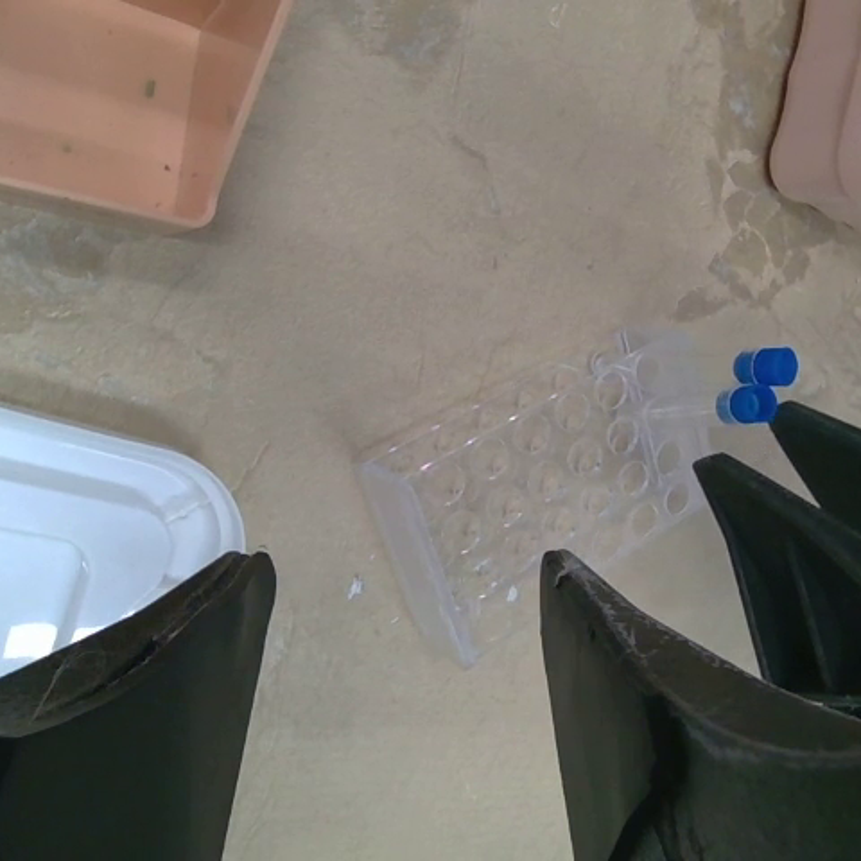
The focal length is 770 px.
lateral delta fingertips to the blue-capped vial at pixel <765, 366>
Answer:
0.111 meters to the right
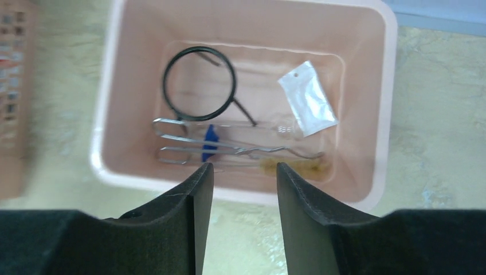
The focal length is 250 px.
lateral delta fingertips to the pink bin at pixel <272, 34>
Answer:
0.033 meters to the right
